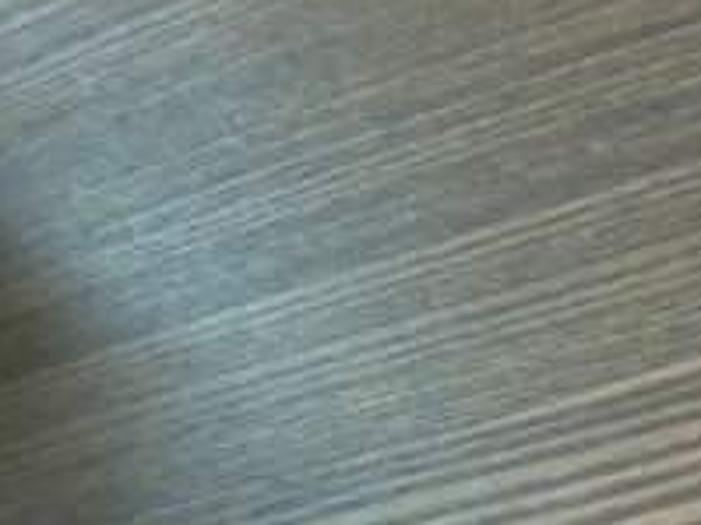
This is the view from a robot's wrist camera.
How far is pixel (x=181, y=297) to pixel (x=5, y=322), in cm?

Approximately 4.3 centimeters.

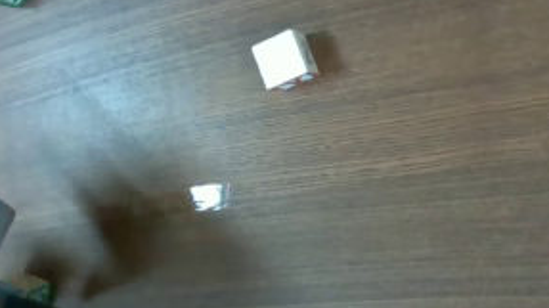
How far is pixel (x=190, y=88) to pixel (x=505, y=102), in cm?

Approximately 22.0 centimeters.

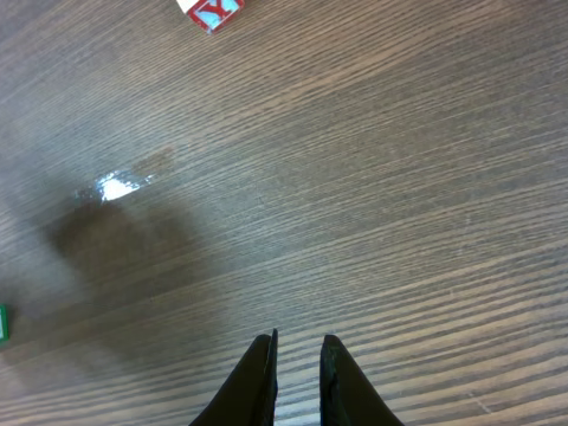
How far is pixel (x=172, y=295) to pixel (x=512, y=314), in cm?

Approximately 20.4 centimeters.

